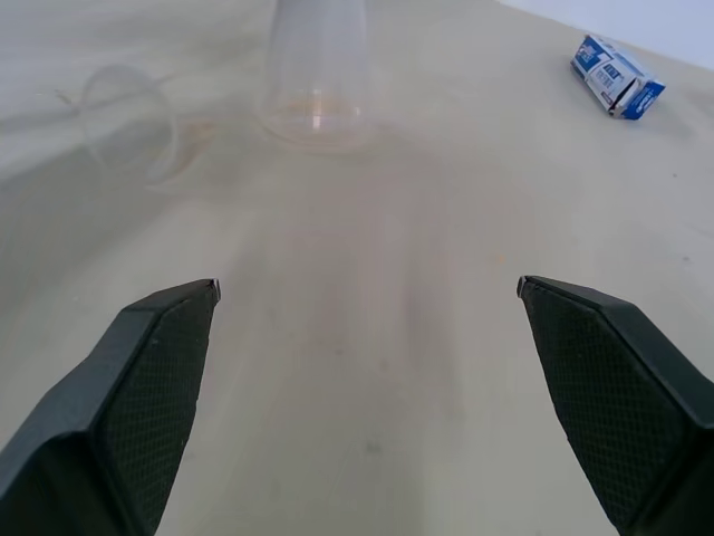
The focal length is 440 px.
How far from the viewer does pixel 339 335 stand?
7.49 inches

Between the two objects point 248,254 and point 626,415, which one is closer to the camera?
point 626,415

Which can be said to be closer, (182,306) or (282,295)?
(182,306)

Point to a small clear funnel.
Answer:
[126,133]

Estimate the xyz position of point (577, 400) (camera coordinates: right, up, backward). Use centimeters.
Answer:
(4.1, -2.4, -7.8)

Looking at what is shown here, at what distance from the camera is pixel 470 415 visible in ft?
0.536

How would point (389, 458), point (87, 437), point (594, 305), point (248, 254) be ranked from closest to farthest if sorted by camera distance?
1. point (87, 437)
2. point (594, 305)
3. point (389, 458)
4. point (248, 254)

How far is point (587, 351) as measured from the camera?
2.98 inches

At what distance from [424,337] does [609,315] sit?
0.402 ft

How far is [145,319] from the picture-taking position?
0.072 m

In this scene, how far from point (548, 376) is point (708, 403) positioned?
33mm

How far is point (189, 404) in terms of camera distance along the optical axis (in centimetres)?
8.0

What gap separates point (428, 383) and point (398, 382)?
0.040 ft

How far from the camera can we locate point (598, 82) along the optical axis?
447 millimetres

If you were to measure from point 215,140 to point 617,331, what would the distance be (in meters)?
0.279

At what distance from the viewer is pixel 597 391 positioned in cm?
7.3

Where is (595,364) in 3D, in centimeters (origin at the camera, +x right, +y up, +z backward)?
(4.1, -1.7, -7.3)

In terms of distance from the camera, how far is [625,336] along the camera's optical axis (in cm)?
6.8
